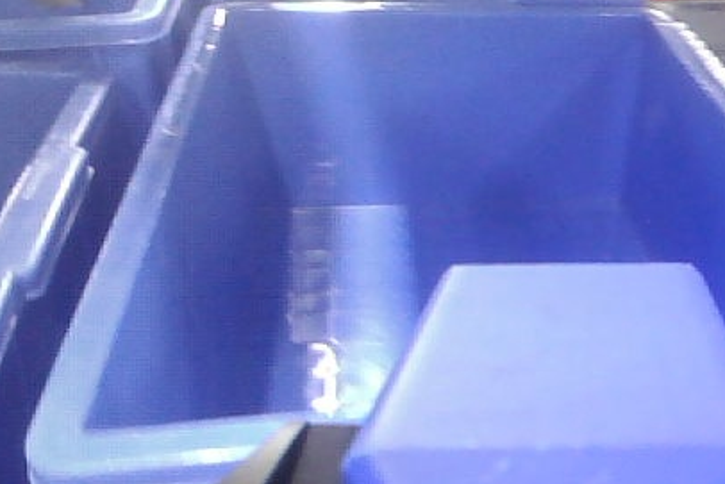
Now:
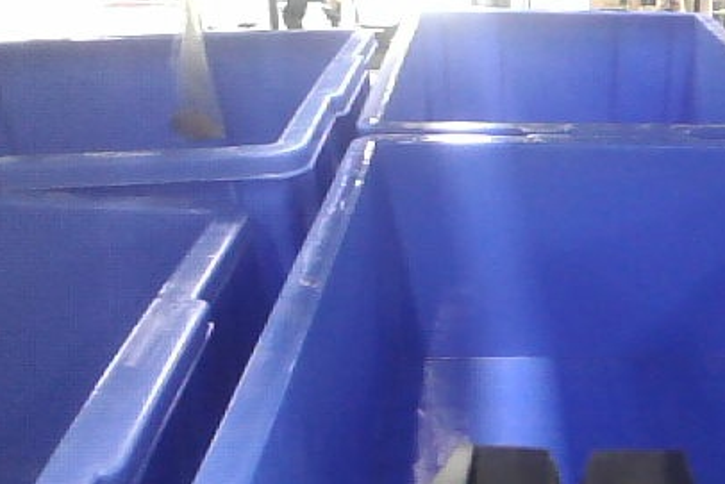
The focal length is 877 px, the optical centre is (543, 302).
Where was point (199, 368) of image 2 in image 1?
[83, 203]
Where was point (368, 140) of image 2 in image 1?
[218, 7]
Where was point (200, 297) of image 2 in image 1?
[78, 145]
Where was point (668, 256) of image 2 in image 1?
[501, 112]
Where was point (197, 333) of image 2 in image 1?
[80, 173]
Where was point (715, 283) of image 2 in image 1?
[543, 135]
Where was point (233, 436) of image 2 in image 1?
[117, 244]
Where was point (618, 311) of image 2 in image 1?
[461, 163]
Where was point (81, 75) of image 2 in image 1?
out of view
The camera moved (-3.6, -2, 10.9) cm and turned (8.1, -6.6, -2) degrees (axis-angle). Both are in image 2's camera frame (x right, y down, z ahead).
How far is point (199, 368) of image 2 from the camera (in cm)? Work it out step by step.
In image 1: (83, 203)
Lens distortion: small
Corrected for the turn = (83, 203) rotated by (-8.1, 6.6, 2) degrees = (209, 316)
Parallax in y = 316 - 368 = -52 px
Pixels from centre = 316 - 302 = 14 px
Depth = (focal length · move down - pixels from centre · move ahead) / parallax = (877 · (-2) - 14 · 10.9) / (-52) = (-1754 - 152.6) / (-52) = -1906.6 / (-52) = 36.7 cm
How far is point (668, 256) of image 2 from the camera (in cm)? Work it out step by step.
In image 1: (501, 112)
Lens distortion: small
Corrected for the turn = (501, 112) rotated by (-8.1, 6.6, 2) degrees = (607, 239)
Parallax in x = 607 - 668 = -61 px
Pixels from centre = 607 - 543 = 64 px
Depth = (focal length · move right - pixels from centre · move ahead) / parallax = (877 · (-3.6) - 64 · 10.9) / (-61) = (-3157.2 - 697.6) / (-61) = -3854.8 / (-61) = 63.2 cm
